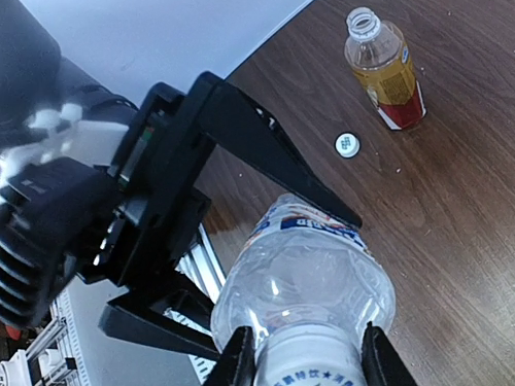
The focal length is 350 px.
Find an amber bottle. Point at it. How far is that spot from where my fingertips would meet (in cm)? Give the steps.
Where the fingertips would meet: at (307, 346), depth ≈ 9.2 cm
Amber bottle: at (387, 74), depth ≈ 33.7 cm
Ahead = object depth - fingertip depth = 33.7 - 9.2 = 24.5 cm
Right of the fingertips ≈ 8.5 cm
Down from the fingertips ≈ -14.0 cm
Distance = sqrt(ahead^2 + right^2 + down^2) = sqrt(24.5^2 + 8.5^2 + (-14.0)^2) = 29.5 cm
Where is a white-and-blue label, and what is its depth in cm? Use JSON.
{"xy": [307, 223], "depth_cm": 13.0}
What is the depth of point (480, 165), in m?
0.380
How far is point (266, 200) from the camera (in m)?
0.505
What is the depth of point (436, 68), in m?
0.450
